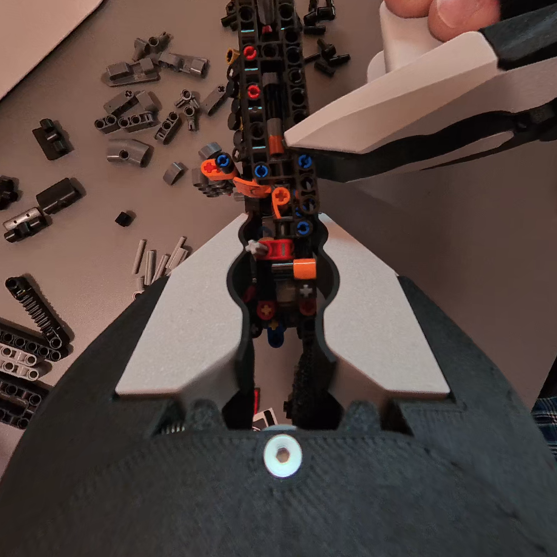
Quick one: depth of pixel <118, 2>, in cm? 20.1
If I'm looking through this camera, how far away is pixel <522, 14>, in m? 0.081
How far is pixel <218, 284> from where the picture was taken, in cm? 9.1
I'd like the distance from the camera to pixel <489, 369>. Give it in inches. 2.7
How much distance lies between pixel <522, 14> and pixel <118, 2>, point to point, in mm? 254
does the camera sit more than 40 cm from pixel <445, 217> No
